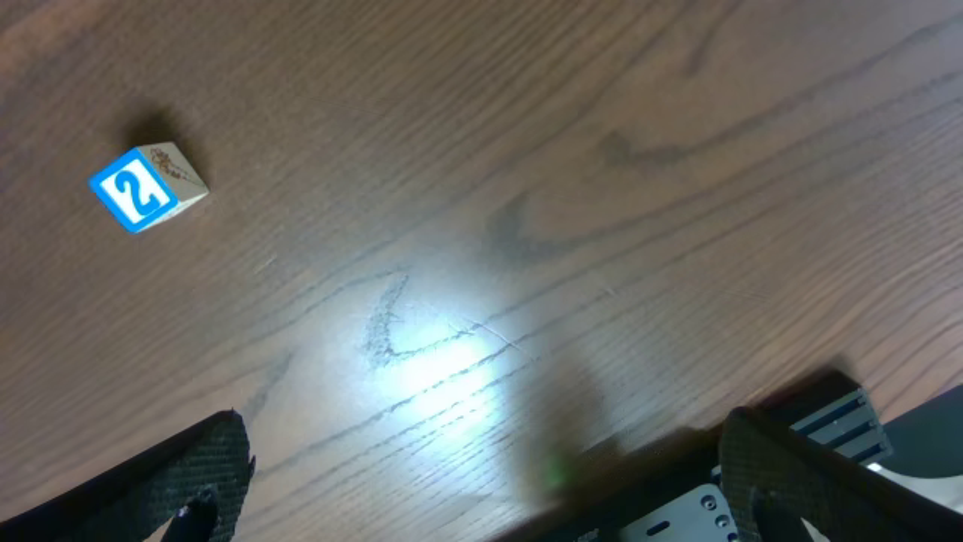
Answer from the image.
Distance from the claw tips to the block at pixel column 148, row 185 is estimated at 8 inches.
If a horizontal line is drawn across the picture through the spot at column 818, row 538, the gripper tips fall above it.
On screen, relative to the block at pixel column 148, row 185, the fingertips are lower.
